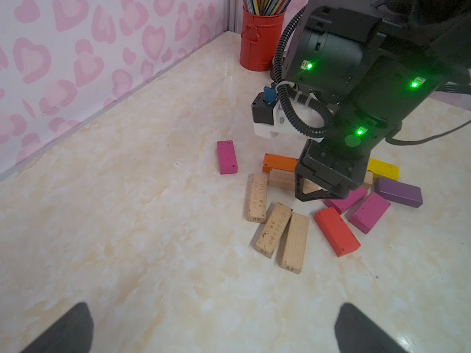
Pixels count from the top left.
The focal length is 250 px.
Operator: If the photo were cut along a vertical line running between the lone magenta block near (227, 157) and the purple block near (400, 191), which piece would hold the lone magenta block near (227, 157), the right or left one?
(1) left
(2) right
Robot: (1) left
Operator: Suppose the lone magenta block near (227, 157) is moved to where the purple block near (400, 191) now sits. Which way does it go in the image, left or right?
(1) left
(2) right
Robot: (2) right
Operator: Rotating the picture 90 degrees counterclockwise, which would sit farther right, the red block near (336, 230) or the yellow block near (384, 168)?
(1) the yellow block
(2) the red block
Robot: (2) the red block
